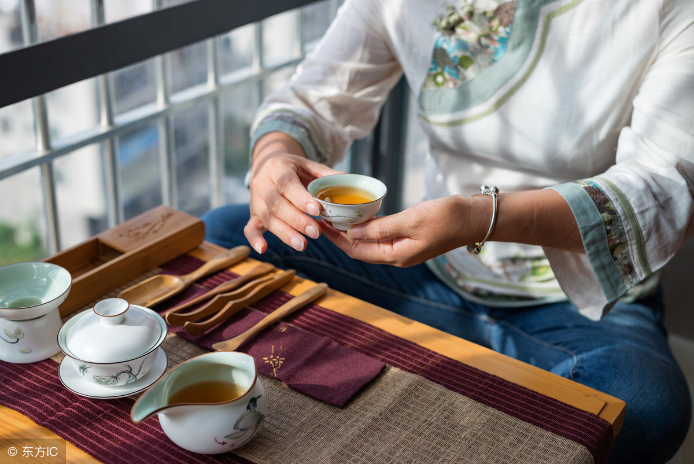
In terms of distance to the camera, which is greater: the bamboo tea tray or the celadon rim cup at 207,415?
bamboo tea tray
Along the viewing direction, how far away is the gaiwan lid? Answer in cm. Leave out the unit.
78.7
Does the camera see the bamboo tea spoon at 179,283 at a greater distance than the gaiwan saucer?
Yep
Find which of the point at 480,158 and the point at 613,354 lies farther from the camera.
point at 480,158
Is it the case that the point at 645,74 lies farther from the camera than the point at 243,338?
Yep
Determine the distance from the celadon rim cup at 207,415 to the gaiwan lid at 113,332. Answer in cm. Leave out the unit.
12.1
